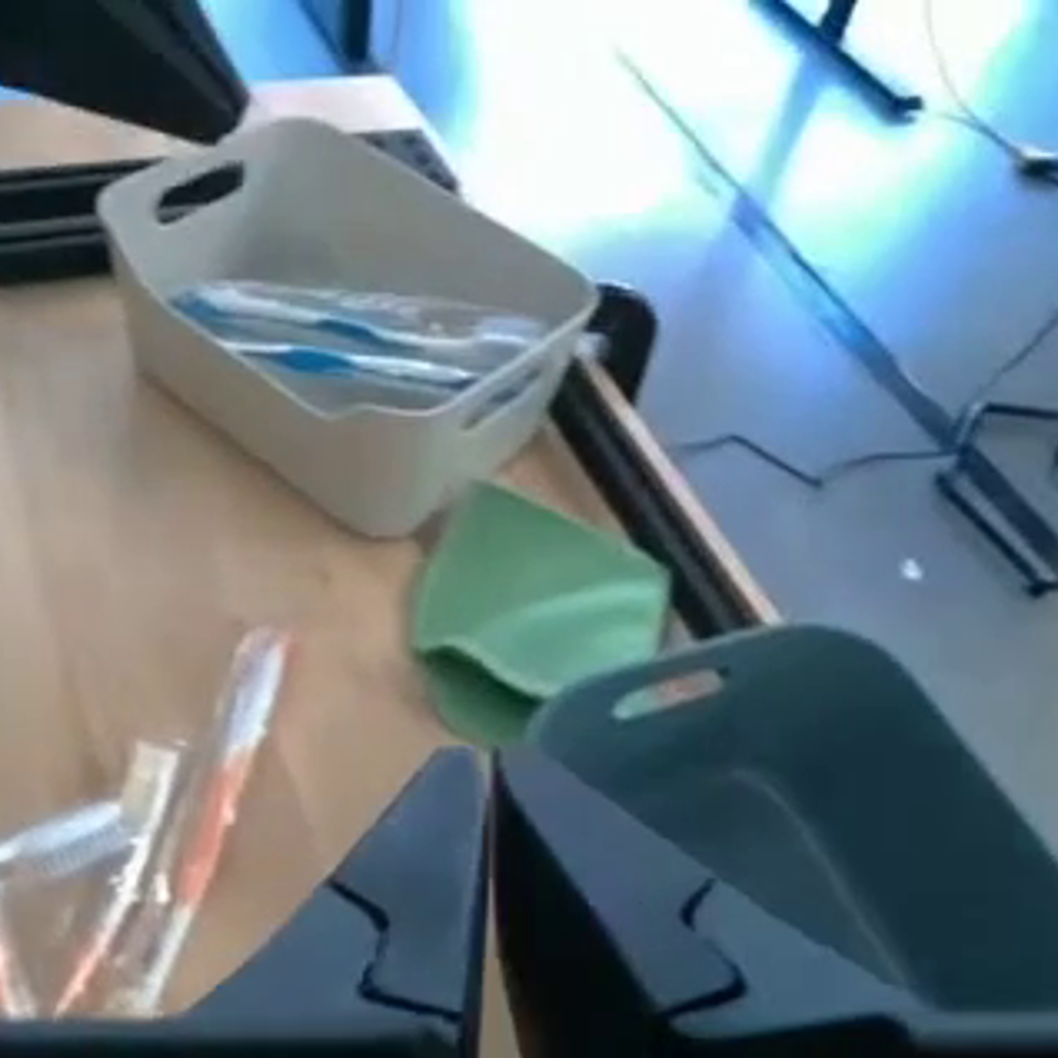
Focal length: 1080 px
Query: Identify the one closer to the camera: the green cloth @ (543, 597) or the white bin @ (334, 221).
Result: The green cloth
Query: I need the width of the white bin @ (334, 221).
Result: 21.5 cm
